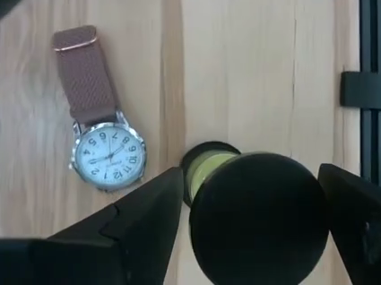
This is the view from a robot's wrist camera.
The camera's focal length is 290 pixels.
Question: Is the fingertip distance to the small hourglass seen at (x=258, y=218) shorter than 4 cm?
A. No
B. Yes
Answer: B. Yes

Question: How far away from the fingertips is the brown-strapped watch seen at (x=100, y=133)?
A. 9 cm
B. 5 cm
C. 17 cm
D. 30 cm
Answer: A. 9 cm

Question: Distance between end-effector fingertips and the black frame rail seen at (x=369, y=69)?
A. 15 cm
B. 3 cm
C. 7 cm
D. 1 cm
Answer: A. 15 cm

